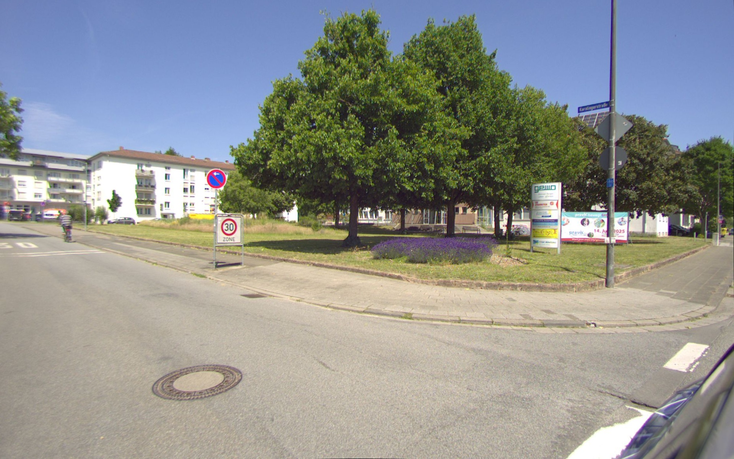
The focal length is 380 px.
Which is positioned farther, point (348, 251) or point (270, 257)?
point (348, 251)

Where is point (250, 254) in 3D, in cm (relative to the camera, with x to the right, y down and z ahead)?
(-427, 109, 1454)

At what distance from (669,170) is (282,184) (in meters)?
26.7

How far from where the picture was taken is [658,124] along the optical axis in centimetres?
3015

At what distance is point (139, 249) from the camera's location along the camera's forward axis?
1846cm

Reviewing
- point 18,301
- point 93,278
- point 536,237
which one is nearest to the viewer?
point 18,301

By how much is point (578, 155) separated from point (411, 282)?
19.8 meters

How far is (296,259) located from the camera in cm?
1265

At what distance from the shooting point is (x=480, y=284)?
8.46 m

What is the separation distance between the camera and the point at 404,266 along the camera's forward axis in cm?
1057

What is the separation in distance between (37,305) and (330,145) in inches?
331

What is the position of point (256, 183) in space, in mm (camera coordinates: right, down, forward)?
(-4868, -1864, 17512)

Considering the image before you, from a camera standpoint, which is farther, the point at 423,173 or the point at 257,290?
the point at 423,173

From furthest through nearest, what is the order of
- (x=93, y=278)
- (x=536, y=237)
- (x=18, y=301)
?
(x=536, y=237)
(x=93, y=278)
(x=18, y=301)

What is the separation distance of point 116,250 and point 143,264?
628 cm

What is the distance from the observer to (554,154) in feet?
82.1

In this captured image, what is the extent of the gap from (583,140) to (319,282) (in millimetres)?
26435

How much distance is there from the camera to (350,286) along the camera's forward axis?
870 centimetres

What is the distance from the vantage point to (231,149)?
15616 millimetres

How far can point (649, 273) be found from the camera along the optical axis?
11.6 meters

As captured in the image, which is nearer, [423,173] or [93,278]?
[93,278]

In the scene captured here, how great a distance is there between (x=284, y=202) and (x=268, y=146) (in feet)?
139

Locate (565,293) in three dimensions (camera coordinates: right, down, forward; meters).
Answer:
(4.26, 1.39, 7.97)
